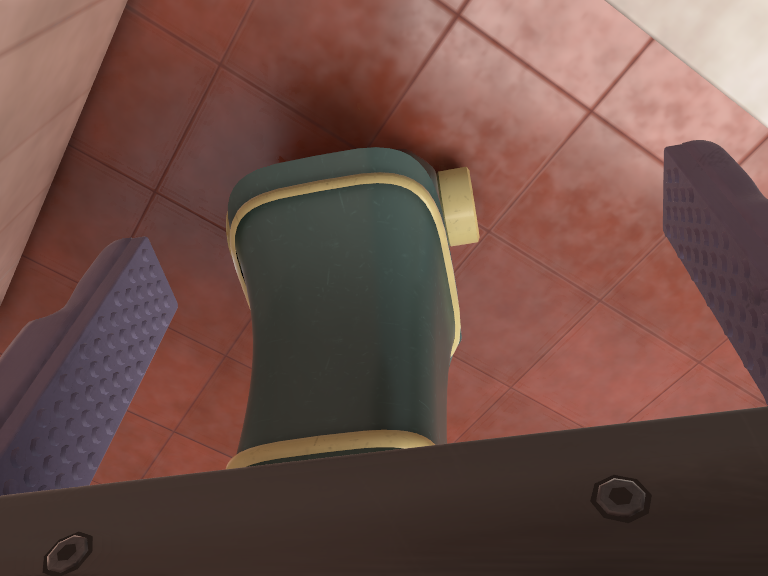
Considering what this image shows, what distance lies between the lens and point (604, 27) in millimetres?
1174

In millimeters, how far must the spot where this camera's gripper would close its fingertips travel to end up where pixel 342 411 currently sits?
744

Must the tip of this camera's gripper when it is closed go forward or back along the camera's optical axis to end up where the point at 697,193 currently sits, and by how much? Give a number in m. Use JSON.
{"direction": "back", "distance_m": 0.030}

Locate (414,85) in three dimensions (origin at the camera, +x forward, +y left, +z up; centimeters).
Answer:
(124.0, -5.5, 36.3)

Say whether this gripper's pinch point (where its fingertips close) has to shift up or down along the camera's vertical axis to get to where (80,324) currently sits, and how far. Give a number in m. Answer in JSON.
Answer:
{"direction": "down", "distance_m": 0.019}

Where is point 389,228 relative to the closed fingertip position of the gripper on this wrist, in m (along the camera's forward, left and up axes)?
(0.890, -0.005, 0.077)

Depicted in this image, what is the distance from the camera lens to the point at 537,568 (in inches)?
2.12

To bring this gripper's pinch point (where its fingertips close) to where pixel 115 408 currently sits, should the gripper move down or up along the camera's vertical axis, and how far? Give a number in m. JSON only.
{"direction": "down", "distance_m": 0.035}

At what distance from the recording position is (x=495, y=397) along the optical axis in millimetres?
1646

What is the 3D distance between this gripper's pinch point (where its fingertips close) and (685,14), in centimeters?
24.8

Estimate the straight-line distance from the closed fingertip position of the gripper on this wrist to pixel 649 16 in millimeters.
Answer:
240

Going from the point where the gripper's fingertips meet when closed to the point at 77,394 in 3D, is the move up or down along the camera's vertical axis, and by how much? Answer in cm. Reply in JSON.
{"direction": "down", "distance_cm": 3.1}

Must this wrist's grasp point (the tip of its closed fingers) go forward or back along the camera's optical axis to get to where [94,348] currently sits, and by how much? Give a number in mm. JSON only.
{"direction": "back", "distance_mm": 24}

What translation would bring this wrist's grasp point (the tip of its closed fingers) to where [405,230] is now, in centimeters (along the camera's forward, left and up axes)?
(89.2, -2.9, 7.5)

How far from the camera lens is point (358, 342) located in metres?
0.963

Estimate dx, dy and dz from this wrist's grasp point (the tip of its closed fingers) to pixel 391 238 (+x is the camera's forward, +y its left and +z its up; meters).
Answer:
(0.886, -0.008, 0.062)

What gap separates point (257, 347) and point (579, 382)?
2.896 ft

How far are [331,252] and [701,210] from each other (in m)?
0.935

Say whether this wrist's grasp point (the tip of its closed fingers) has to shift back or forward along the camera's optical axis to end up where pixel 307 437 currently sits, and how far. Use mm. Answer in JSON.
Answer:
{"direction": "forward", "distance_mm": 689}

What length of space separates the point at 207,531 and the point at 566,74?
4.163 ft
